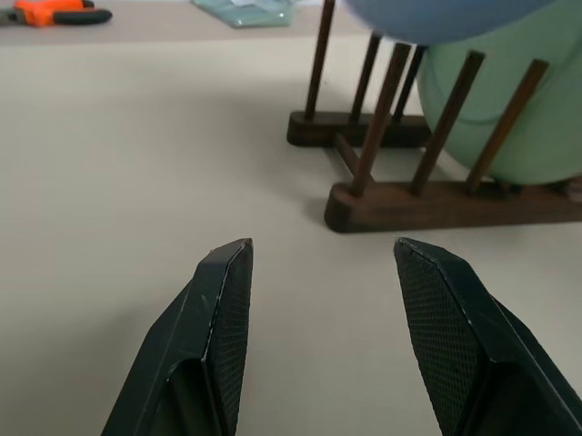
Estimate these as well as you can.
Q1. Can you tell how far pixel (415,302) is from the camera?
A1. That's 0.090 m.

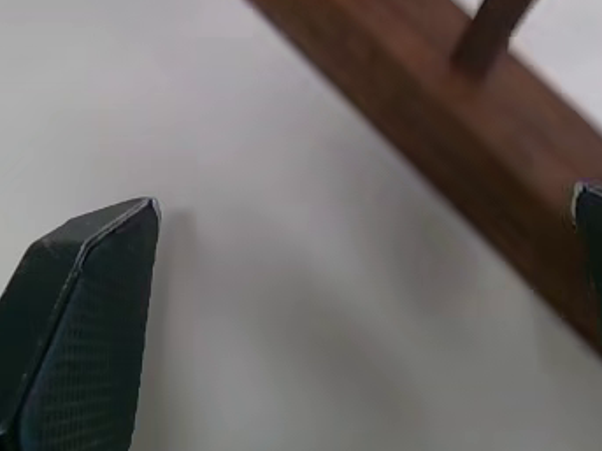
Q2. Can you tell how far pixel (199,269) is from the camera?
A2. That's 0.113 m.

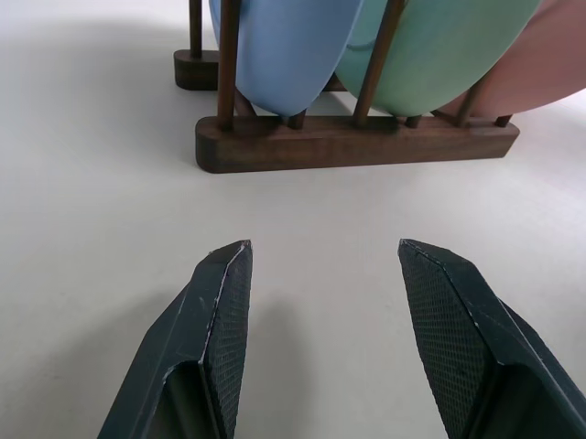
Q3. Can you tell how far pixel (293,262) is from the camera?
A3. That's 0.147 m.

